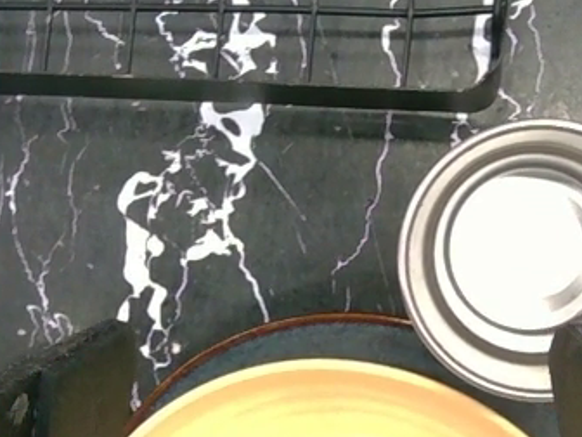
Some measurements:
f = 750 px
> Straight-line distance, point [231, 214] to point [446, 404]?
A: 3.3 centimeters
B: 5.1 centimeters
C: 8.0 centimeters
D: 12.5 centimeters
D
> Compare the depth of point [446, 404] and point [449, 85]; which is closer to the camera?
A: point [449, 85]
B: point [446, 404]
B
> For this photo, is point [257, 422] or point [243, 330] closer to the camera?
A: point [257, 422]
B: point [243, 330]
A
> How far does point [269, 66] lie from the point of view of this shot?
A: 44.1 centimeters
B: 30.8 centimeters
B
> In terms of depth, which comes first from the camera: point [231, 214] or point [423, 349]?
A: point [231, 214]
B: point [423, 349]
B
